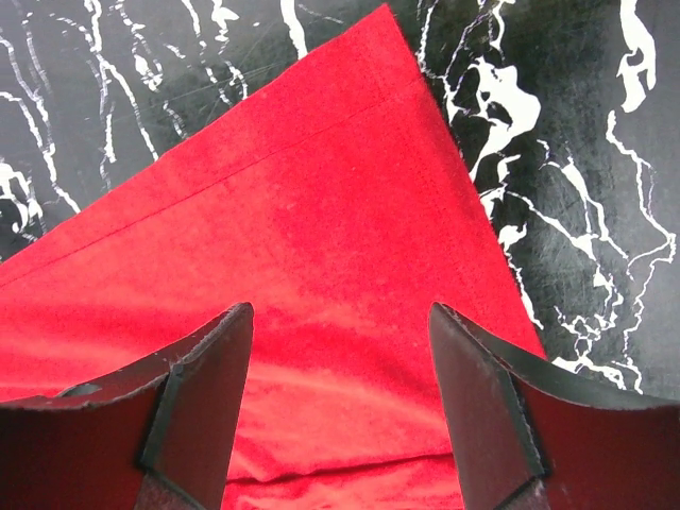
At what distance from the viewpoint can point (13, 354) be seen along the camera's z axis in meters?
0.32

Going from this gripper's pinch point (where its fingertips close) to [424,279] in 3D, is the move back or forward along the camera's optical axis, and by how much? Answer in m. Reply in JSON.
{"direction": "forward", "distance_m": 0.073}

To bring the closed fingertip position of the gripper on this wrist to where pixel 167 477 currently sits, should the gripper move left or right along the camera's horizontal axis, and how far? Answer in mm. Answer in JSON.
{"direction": "left", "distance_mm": 32}

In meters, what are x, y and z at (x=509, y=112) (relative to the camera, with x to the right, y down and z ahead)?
(0.076, -0.068, 0.191)

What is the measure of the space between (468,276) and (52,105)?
0.27 meters

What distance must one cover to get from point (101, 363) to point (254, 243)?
0.16 metres

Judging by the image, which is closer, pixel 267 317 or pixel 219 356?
pixel 219 356

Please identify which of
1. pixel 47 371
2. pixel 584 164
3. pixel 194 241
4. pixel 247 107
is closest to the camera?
pixel 584 164

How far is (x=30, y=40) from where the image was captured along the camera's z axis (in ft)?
0.80

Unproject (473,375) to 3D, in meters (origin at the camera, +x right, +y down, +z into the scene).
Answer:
(0.031, 0.028, 0.100)

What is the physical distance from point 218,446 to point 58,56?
25.4 centimetres

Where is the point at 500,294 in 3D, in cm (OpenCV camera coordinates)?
(8.1, 1.8, 21.5)

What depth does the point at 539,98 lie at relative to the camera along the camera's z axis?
0.613 ft

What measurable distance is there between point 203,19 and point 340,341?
0.19 metres

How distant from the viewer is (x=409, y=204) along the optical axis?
0.21m

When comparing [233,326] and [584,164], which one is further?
[584,164]

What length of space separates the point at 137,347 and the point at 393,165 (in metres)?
0.21

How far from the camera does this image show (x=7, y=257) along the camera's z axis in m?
0.30

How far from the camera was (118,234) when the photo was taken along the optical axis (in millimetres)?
264

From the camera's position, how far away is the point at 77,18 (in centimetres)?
23.3

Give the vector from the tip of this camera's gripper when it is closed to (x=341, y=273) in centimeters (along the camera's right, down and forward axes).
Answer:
(0.0, -1.2, 8.4)

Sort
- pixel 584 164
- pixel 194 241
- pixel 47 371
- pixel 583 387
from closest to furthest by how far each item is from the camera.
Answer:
pixel 583 387
pixel 584 164
pixel 194 241
pixel 47 371

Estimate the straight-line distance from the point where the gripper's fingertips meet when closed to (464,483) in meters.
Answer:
0.07

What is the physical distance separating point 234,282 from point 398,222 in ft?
0.35

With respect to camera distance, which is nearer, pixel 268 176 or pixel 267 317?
pixel 268 176

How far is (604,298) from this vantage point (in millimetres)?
203

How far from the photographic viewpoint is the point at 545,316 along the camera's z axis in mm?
212
